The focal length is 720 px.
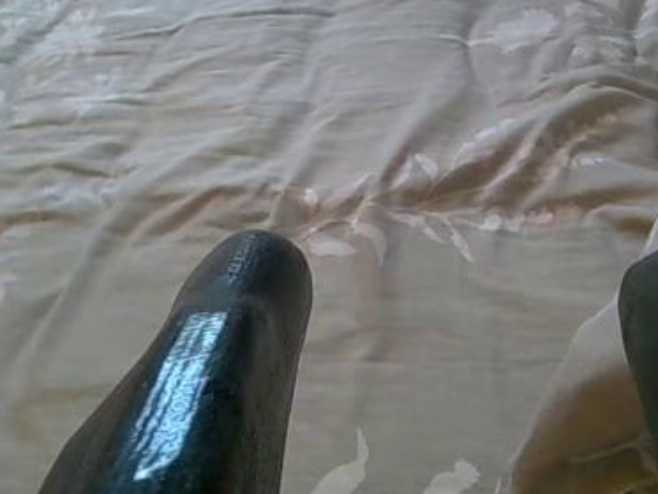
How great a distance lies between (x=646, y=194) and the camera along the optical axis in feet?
1.44

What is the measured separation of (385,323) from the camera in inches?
16.61

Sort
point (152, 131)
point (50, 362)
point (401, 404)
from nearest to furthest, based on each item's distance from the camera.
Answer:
point (401, 404), point (50, 362), point (152, 131)

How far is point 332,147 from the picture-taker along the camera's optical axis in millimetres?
530

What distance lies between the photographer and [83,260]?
20.04 inches

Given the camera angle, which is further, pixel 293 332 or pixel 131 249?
pixel 131 249

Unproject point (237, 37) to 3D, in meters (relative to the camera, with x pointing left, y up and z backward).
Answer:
(0.083, 0.190, -0.652)

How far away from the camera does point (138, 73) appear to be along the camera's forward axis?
0.65 meters

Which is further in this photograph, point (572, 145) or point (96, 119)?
point (96, 119)

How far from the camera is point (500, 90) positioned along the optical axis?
53.6 centimetres

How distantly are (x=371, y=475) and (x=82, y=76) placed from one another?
18.40 inches

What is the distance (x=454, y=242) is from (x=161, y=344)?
0.39m

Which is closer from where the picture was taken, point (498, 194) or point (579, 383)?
point (579, 383)

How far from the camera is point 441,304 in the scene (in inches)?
16.64

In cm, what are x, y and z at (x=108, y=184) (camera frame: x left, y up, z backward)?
(16.5, 4.8, -55.6)

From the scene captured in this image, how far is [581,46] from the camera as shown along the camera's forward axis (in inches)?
21.74

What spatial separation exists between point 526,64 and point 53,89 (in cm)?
41.3

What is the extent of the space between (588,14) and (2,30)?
0.56m

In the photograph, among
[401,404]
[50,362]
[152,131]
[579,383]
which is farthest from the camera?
[152,131]

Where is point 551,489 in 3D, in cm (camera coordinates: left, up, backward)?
(-10.0, -11.0, -31.2)

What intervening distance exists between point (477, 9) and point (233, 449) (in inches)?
23.99

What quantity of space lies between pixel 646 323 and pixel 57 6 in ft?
2.53

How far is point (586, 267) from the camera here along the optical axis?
16.38 inches
